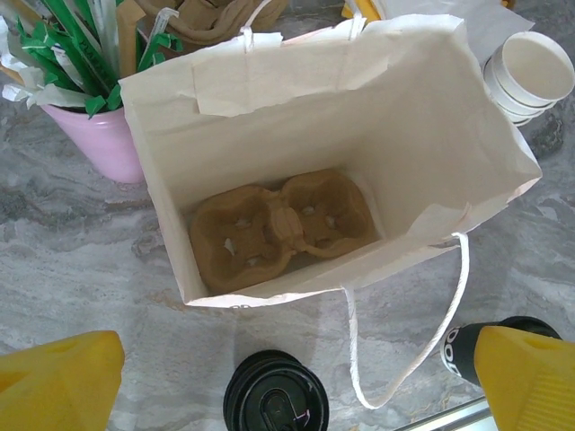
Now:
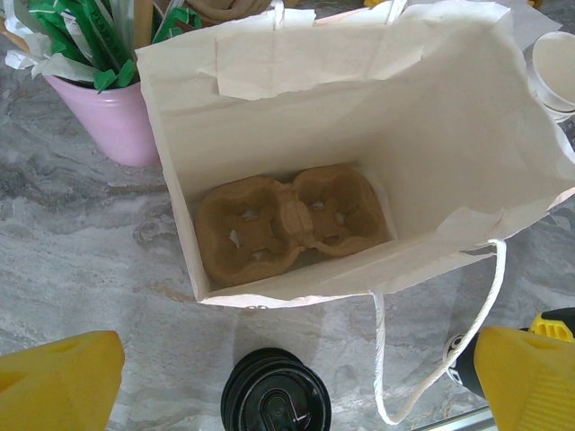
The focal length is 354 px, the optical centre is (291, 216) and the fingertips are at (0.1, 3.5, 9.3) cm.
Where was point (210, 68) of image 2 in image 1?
[189, 91]
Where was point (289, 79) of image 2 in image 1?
[265, 95]
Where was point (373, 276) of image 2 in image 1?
[349, 273]
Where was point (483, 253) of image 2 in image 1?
[449, 246]
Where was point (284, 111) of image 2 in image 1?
[264, 124]
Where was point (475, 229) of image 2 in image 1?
[443, 224]
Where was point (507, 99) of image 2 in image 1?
[468, 101]
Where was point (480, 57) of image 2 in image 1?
[442, 64]
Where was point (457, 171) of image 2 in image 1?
[433, 170]
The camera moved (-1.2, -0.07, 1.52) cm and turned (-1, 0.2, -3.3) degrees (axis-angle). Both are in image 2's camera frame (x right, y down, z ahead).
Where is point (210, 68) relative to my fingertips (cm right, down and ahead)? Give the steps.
Match in image 1: (189, 91)
Lens distortion: small
With the camera's turn undone = (189, 91) rotated by (1, -0.2, 3.3) degrees = (195, 78)
Parallax in x = 195 − 210 = -15 px
Pixels from centre = 195 − 291 = -96 px
Depth = (focal length × move right − pixels from centre × move ahead) / parallax = (354 × (-1.2) − (-96) × 1.52) / (-15) = (-424.8 − (-145.92)) / (-15) = -278.88 / (-15) = 18.6 cm
Right of the camera = (x − centre x) × depth / focal length = (210 − 291) × 18.6 / 354 = -4.3 cm
Down from the camera = (y − centre y) × depth / focal length = (68 − 216) × 18.6 / 354 = -7.8 cm
From the fingertips = (right, down, depth) − fingertips = (-4.3, -7.8, 18.6) − (0.1, 3.5, 9.3) = (-4.4, -11.3, 9.3) cm
Would the fingertips close on that exact spot? no
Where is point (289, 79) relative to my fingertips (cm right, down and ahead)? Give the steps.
Match in image 1: (265, 95)
Lens distortion: small
With the camera's turn undone = (265, 95) rotated by (1, -0.2, 3.3) degrees = (271, 87)
Parallax in x = 271 − 289 = -18 px
Pixels from centre = 271 − 291 = -20 px
Depth = (focal length × move right − pixels from centre × move ahead) / parallax = (354 × (-1.2) − (-20) × 1.52) / (-18) = (-424.8 − (-30.4)) / (-18) = -394.4 / (-18) = 21.9 cm
Right of the camera = (x − centre x) × depth / focal length = (289 − 291) × 21.9 / 354 = -0.1 cm
Down from the camera = (y − centre y) × depth / focal length = (79 − 216) × 21.9 / 354 = -8.5 cm
From the fingertips = (right, down, depth) − fingertips = (-0.1, -8.5, 21.9) − (0.1, 3.5, 9.3) = (-0.2, -12.0, 12.6) cm
Would the fingertips close on that exact spot? no
